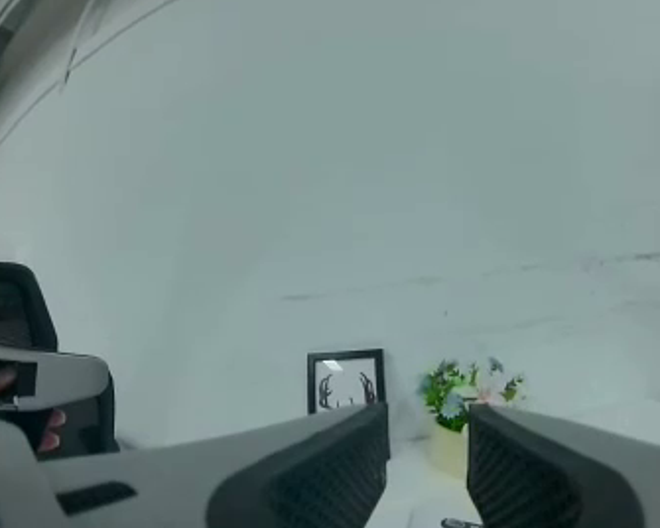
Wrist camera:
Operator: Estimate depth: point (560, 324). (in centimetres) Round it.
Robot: 43 centimetres
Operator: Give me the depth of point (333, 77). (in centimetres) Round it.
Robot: 63 centimetres
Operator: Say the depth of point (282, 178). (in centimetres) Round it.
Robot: 65 centimetres
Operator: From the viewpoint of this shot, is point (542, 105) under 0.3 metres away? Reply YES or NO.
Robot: NO
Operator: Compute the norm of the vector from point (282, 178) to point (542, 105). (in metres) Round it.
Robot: 0.58 metres
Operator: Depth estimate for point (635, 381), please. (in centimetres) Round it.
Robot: 36 centimetres
